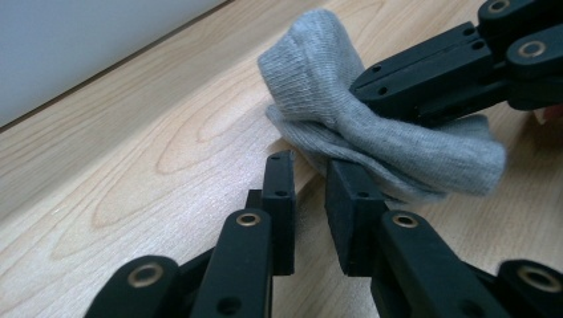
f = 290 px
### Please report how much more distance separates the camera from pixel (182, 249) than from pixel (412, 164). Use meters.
Along the optical axis, pixel (182, 249) is offset behind pixel (412, 164) by 0.020 meters.

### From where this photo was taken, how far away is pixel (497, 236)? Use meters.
Relative to the camera, pixel (497, 236) sits at a depth of 0.108 meters.

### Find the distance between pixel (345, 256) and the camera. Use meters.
Pixel (345, 256) sits 0.074 meters from the camera.

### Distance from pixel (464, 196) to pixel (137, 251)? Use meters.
Pixel (464, 196) lies at a distance from pixel (137, 251) of about 0.128 meters.

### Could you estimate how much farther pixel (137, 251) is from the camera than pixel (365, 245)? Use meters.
With pixel (365, 245) set to zero depth, pixel (137, 251) sits at 0.031 meters.

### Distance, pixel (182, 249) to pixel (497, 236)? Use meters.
Pixel (497, 236) lies at a distance from pixel (182, 249) of about 0.117 meters.

